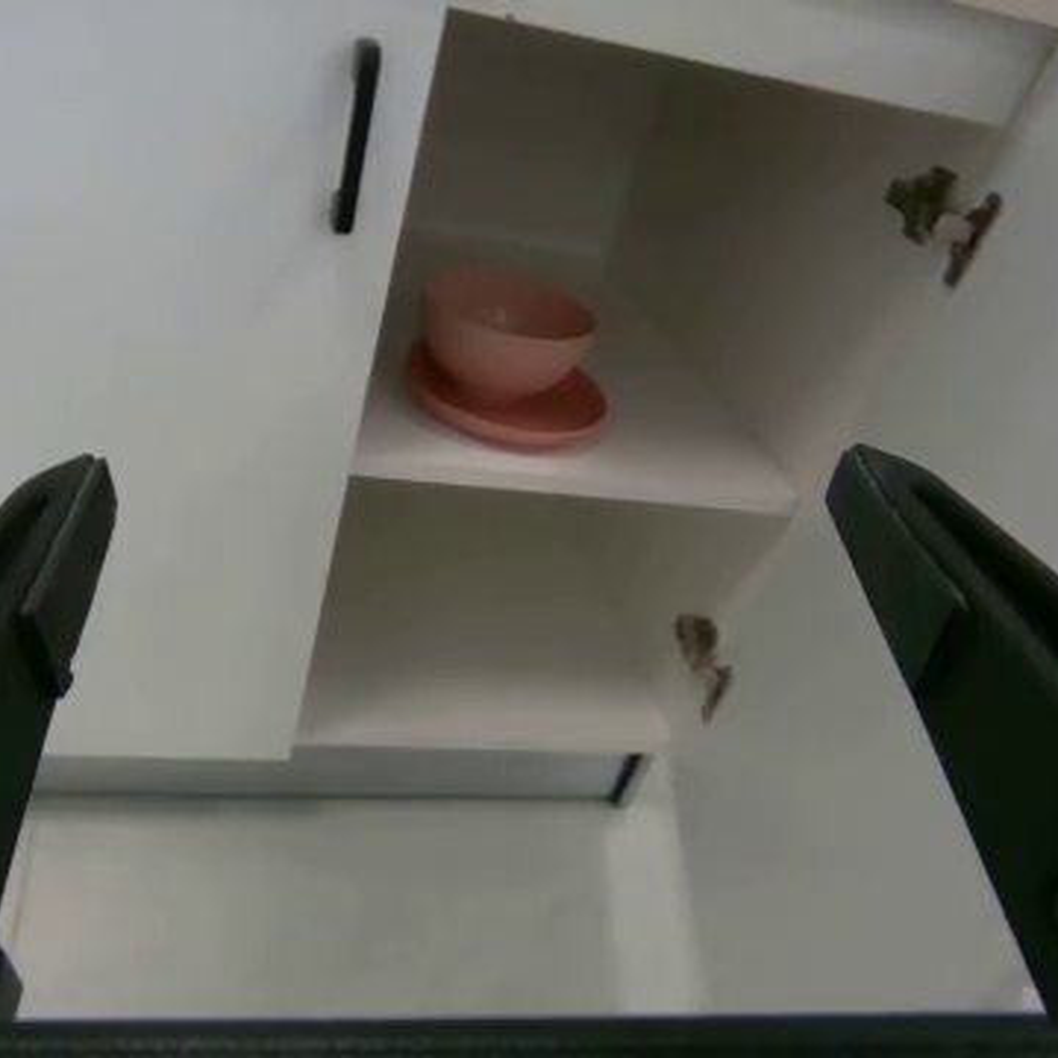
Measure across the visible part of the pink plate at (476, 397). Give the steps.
Actual span ≈ 15.2 cm
Opposite edges: (408, 386), (602, 418)
Span in pixels = √((602 − 408)² + (418 − 386)²) = 197 px
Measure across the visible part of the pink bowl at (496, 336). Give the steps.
Actual span ≈ 13.1 cm
Opposite edges: (427, 336), (592, 336)
Span in pixels = 592 − 427 = 165 px
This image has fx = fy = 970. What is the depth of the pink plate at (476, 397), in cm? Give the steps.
Depth = focal length × actual span / span in pixels = 970 × 15.2 / 197 = 74.8 cm
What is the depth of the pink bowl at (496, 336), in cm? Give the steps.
Depth = focal length × actual span / span in pixels = 970 × 13.1 / 165 = 77.0 cm
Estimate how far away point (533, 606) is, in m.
0.98
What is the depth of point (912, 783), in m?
0.66
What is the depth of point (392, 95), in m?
0.52
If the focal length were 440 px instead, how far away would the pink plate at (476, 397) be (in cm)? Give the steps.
Depth = focal length × actual span / span in pixels = 440 × 15.2 / 197 = 33.9 cm
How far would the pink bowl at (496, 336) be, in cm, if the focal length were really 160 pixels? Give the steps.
Depth = focal length × actual span / span in pixels = 160 × 13.1 / 165 = 12.7 cm
